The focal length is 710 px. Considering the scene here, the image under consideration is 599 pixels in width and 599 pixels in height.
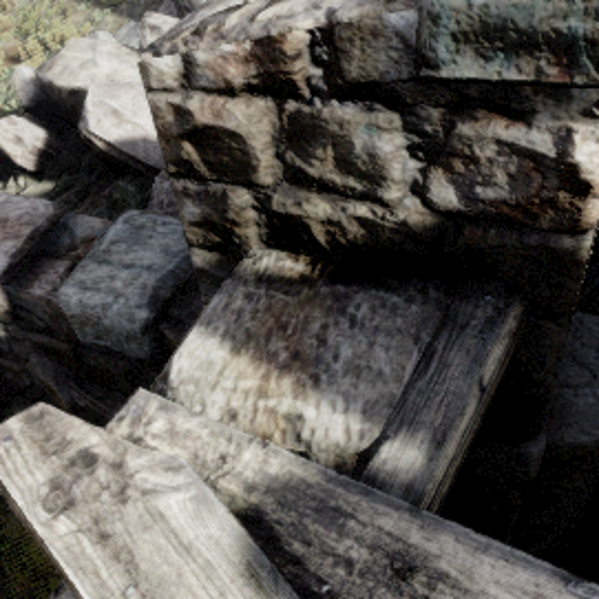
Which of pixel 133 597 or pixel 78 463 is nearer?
pixel 133 597

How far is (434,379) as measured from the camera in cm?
200

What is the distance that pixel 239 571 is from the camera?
1.51 metres

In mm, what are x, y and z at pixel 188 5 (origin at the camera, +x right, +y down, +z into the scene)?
(-1082, -2757, 6696)

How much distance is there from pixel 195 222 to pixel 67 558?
141 cm

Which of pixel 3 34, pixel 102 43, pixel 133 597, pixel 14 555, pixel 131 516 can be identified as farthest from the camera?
pixel 3 34

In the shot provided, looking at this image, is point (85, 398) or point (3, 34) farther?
point (3, 34)

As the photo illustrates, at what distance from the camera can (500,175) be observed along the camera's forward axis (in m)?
2.00

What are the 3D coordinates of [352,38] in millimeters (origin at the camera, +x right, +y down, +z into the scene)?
(113, -645, 1849)

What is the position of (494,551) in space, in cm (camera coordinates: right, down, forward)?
(40, 55, 162)

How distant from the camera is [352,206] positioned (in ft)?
7.36

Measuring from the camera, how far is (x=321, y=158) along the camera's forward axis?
2148 millimetres

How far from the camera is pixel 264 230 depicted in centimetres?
245

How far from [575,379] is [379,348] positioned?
154 centimetres

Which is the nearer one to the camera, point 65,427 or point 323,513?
point 65,427

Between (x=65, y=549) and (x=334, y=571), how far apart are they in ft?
1.95

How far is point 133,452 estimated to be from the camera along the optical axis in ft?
5.23

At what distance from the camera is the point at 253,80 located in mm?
2032

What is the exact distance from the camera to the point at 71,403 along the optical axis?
461cm

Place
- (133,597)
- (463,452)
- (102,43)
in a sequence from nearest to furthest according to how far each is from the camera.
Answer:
(133,597) < (463,452) < (102,43)

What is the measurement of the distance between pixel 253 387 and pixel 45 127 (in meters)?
5.40

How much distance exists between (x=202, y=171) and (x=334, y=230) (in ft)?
1.57

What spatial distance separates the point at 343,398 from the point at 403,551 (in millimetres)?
501
